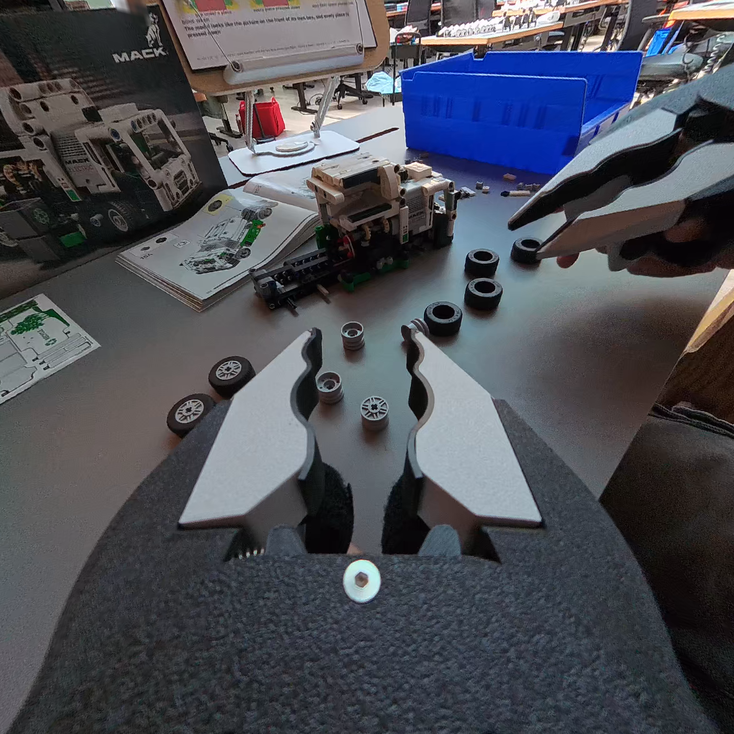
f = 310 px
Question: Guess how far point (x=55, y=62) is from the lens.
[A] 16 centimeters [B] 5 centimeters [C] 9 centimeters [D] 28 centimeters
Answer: [D]

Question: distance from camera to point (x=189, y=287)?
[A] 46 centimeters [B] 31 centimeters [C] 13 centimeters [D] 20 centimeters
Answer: [B]

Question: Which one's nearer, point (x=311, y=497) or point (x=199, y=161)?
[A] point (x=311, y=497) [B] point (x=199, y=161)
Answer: [A]

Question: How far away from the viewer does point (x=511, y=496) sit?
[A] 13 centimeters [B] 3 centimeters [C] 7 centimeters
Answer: [C]

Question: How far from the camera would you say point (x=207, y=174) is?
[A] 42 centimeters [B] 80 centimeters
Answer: [A]

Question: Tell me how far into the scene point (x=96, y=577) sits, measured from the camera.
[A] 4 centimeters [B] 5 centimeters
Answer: [B]

